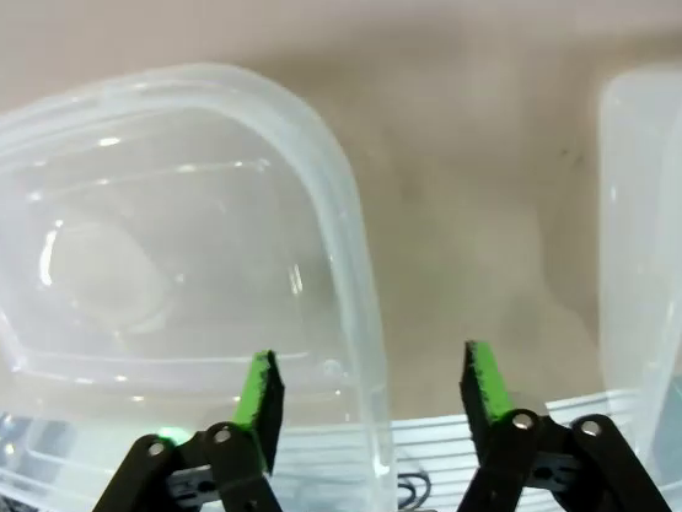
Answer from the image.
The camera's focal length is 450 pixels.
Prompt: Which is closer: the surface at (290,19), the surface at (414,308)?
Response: The surface at (290,19).

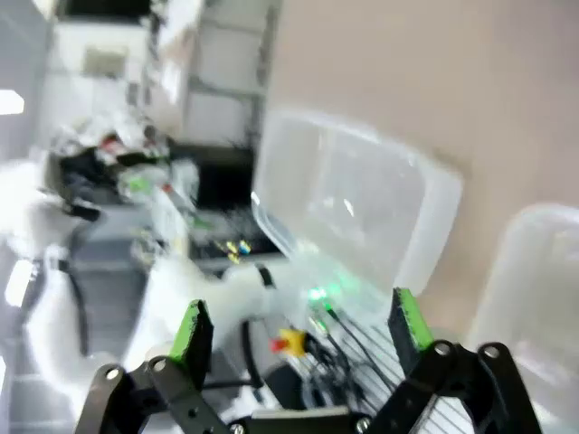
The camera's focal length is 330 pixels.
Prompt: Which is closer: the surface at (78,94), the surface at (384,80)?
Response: The surface at (384,80).

